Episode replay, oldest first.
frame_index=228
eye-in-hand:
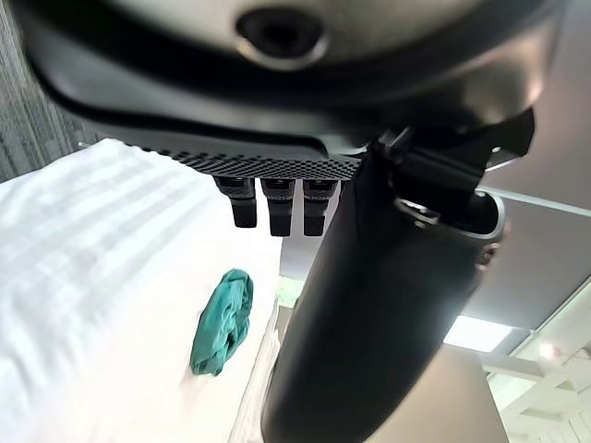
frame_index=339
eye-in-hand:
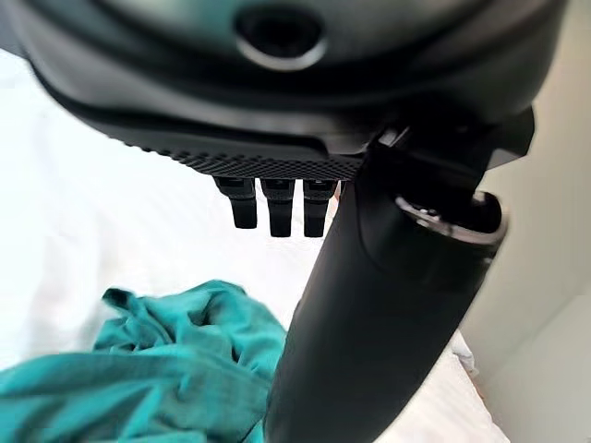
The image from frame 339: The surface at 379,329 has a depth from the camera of 75 mm.
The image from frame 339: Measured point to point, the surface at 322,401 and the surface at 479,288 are 55 mm apart.
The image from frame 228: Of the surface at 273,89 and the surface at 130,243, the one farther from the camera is the surface at 130,243.
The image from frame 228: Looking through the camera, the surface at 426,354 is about 73 mm away.
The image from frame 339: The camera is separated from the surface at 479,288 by 70 mm.
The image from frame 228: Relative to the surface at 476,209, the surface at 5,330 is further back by 201 mm.
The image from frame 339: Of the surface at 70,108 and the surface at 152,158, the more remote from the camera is the surface at 152,158.
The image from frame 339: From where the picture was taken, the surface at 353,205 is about 70 mm away.
